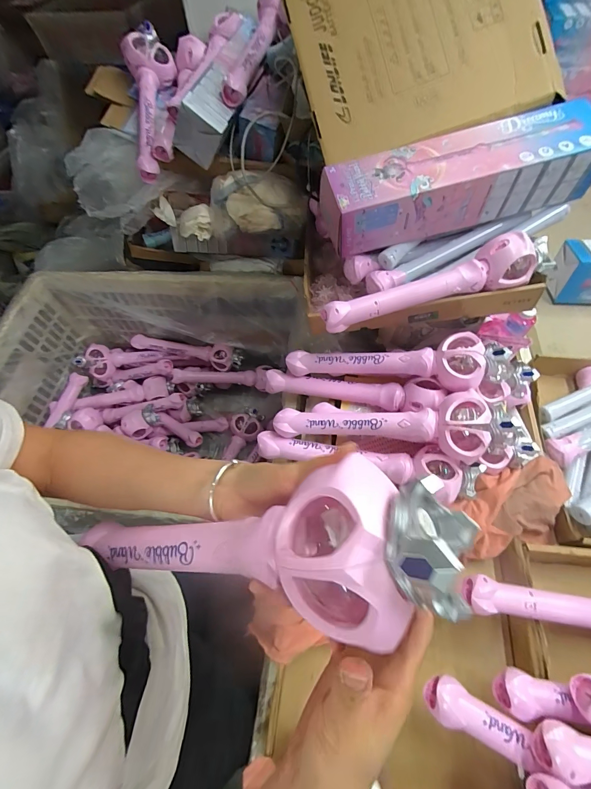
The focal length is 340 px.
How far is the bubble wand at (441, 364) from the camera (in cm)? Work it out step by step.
Edges: (293, 375), (486, 354)
Actual size ≈ 34.1 cm
Size in pixels = √((486 − 293)² + (375 − 354)²) = 194 px
Distance = focal length × actual size / size in pixels = 340 × 34.1 / 194 = 59.8 cm
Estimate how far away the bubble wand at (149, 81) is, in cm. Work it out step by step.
Edges: (134, 30), (155, 179)
Actual size ≈ 33.8 cm
Size in pixels = √((155 − 134)² + (179 − 30)²) = 150 px
Distance = focal length × actual size / size in pixels = 340 × 33.8 / 150 = 76.6 cm
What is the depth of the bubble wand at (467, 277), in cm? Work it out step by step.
Edges: (323, 309), (537, 254)
Actual size ≈ 34.5 cm
Size in pixels = √((537 − 323)² + (309 − 254)²) = 221 px
Distance = focal length × actual size / size in pixels = 340 × 34.5 / 221 = 53.1 cm
